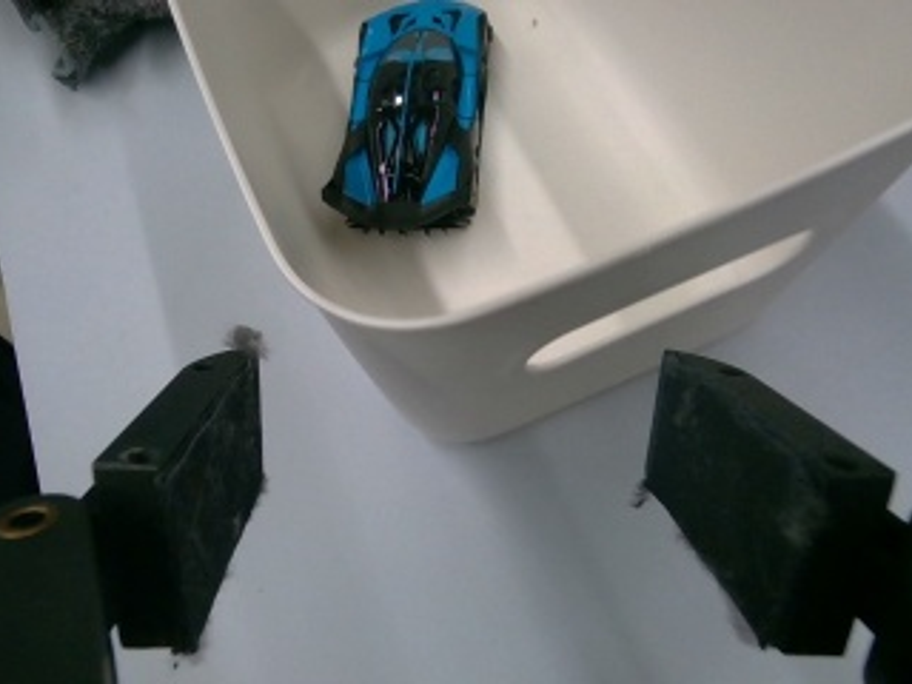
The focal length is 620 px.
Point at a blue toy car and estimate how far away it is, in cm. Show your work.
Location: (411, 115)
Endpoints: (352, 111), (483, 121)
Apparent size = sqrt((483 - 352)^2 + (121 - 111)^2) = 131 px
Physical size ≈ 6.4 cm
Distance = focal length * physical size / apparent size = 620 * 6.4 / 131 = 30.3 cm
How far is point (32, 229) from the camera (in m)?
0.349
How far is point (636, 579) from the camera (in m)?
0.233
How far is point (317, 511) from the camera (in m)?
0.263
